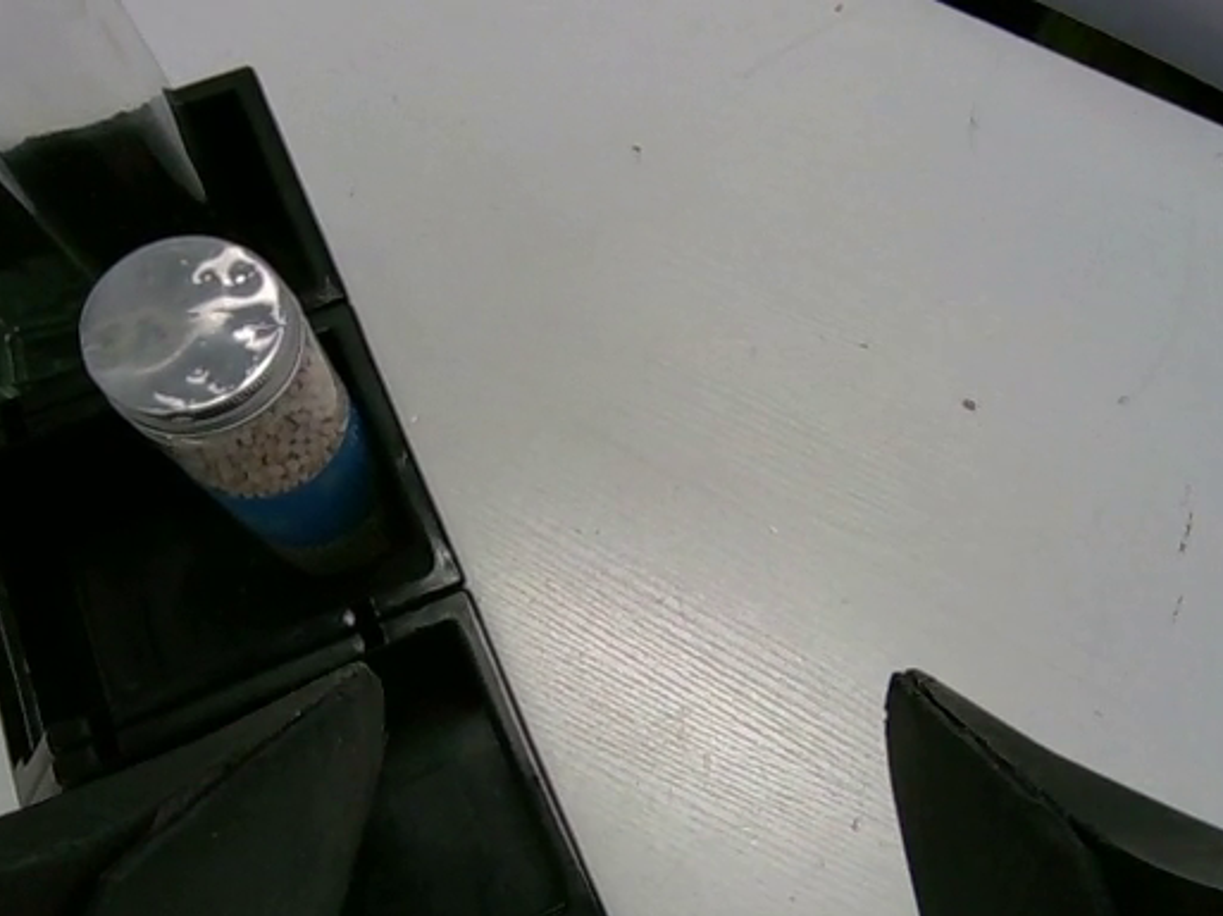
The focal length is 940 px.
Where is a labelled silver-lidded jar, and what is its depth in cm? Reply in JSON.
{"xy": [203, 351], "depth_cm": 25.4}
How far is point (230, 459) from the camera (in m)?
0.277
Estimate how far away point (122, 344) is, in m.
0.253
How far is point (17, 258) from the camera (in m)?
0.380
